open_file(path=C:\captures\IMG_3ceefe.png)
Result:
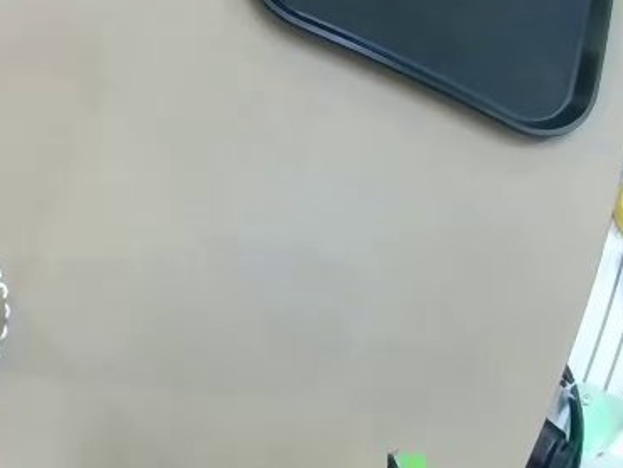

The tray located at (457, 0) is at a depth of 39.3 centimetres.
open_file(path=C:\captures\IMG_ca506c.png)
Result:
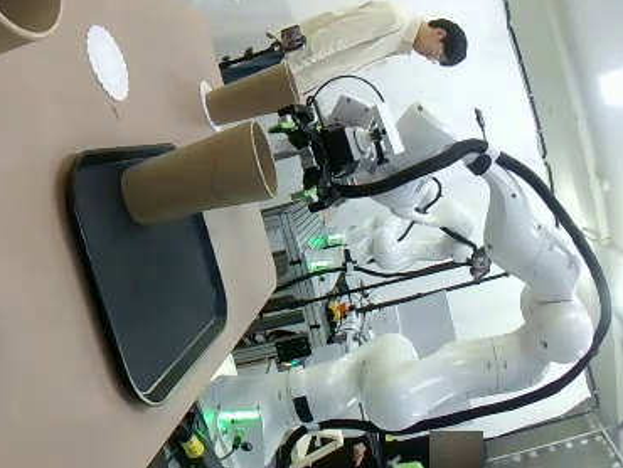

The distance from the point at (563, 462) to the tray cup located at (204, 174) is 448.3 centimetres.
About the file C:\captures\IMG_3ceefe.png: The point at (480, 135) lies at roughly 38.5 centimetres from the camera.
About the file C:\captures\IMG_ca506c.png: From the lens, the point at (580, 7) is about 350.3 centimetres away.
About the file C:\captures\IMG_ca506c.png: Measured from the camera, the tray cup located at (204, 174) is 58.9 centimetres away.
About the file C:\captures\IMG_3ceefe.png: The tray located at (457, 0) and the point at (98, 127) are 25.1 centimetres apart.
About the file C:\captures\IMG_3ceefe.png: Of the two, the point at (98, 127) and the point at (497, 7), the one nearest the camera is the point at (98, 127).
